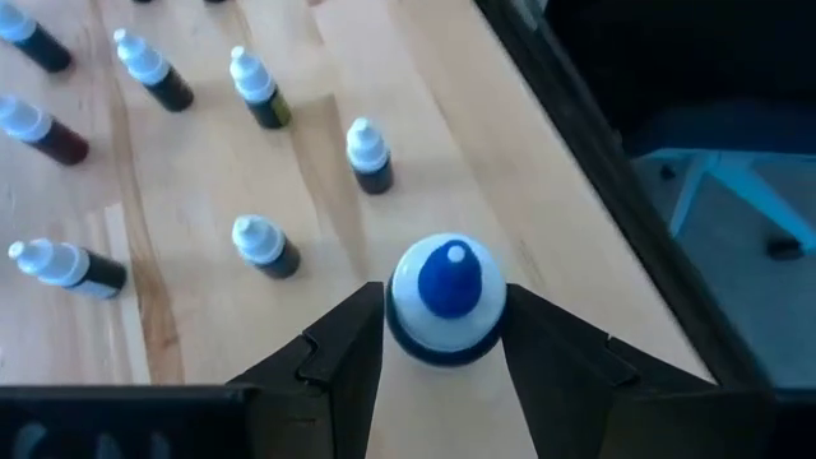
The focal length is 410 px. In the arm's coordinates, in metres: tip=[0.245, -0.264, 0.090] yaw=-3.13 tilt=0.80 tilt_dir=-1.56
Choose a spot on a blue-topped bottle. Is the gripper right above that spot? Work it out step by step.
Blue-topped bottle: pixel (446, 300)
Going straight down, the gripper lands at: (449, 305)
Error right in the image ≈ -0.002 m
Error up in the image ≈ -0.004 m
Image right, in the arm's axes = (cos(yaw), sin(yaw)) = (cos(-3.13), sin(-3.13)) = (-1.000, -0.012)
Image up, in the arm's axes = (-sin(yaw), cos(yaw)) = (0.012, -1.000)
Move = error right · image right + error up · image up = -0.002 · (-1.000, -0.012) + (-0.004) · (0.012, -1.000) = (0.002, 0.004) m
Goal = tip + move = (0.245, -0.264) + (0.002, 0.004) = (0.247, -0.260) m
Length of the move = √(0.002² + 0.004²) = 0.004 m
Lined up (within 0.02 m)? 0.004 < 0.02, so yes
